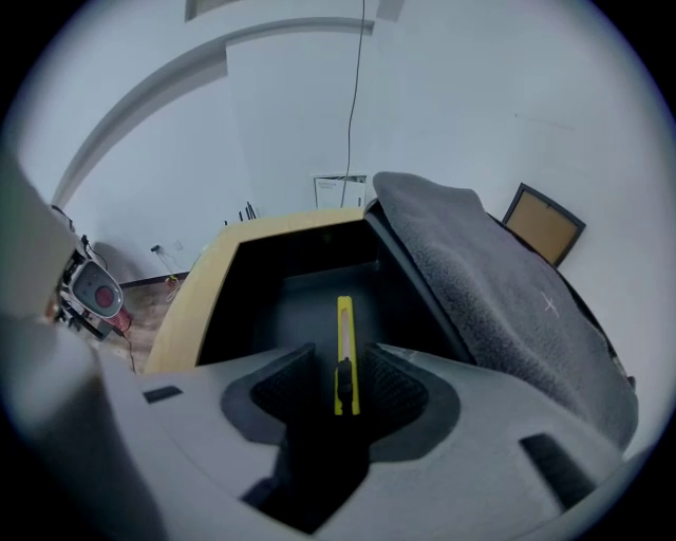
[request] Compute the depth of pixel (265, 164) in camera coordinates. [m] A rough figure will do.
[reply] Around 0.68 m
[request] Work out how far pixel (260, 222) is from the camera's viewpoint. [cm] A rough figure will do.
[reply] Around 29 cm
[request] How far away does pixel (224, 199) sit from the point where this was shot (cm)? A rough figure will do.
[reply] Around 82 cm
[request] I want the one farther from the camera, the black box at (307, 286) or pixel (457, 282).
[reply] The black box at (307, 286)
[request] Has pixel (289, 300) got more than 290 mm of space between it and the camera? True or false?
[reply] False
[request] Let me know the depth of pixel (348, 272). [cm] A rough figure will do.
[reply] Around 17 cm
